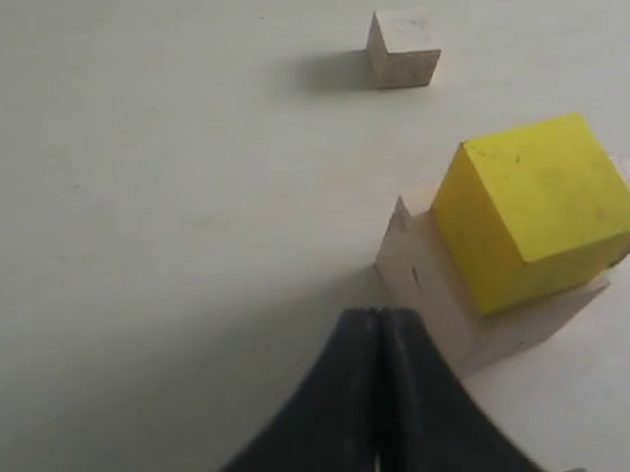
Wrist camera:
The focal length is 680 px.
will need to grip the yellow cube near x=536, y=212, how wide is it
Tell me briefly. roughly 3.2 inches
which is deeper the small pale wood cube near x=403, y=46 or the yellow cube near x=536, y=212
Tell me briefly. The small pale wood cube is further.
